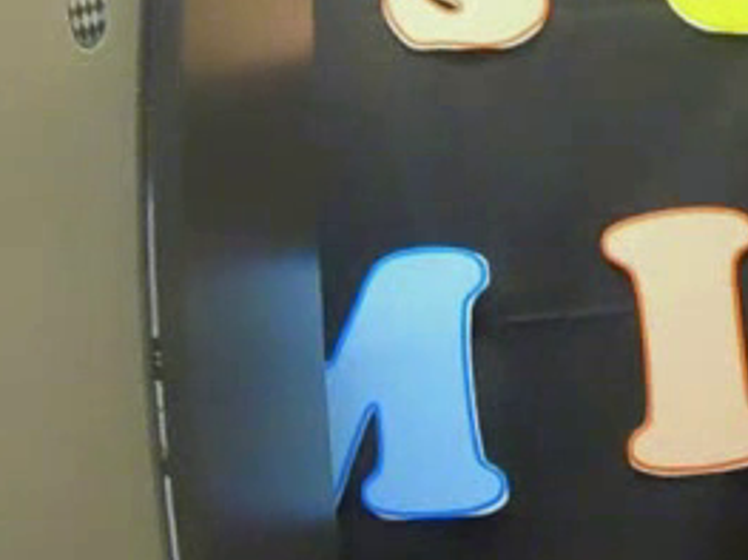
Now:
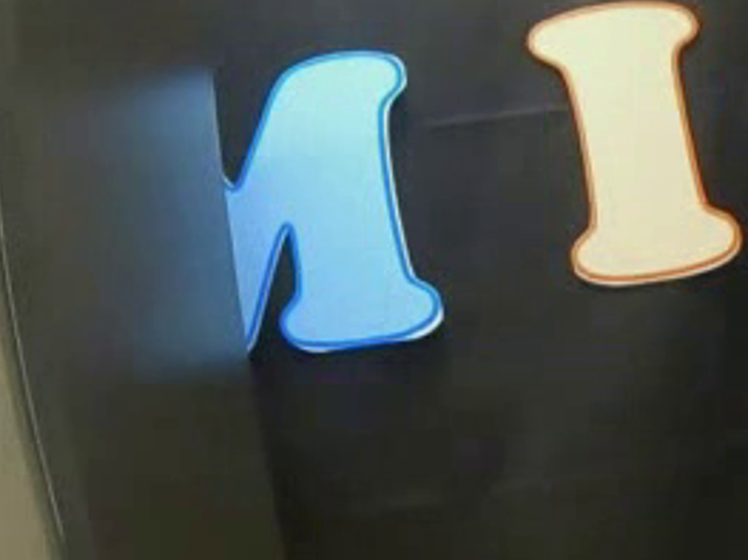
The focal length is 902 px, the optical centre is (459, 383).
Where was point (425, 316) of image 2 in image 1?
[493, 496]
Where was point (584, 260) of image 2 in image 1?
[639, 451]
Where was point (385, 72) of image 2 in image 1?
[470, 268]
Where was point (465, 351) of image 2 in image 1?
[526, 526]
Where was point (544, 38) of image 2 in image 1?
[616, 240]
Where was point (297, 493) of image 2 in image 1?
out of view
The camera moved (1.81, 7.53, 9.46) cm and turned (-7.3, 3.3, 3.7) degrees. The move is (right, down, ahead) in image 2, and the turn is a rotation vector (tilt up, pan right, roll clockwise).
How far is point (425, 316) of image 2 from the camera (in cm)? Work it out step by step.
Same point in image 1: (493, 496)
Lens distortion: too large to triangulate
Estimated depth ≈ 80.8 cm
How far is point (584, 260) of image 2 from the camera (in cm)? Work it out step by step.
Same point in image 1: (639, 451)
Lens distortion: too large to triangulate
Estimated depth ≈ 80.2 cm
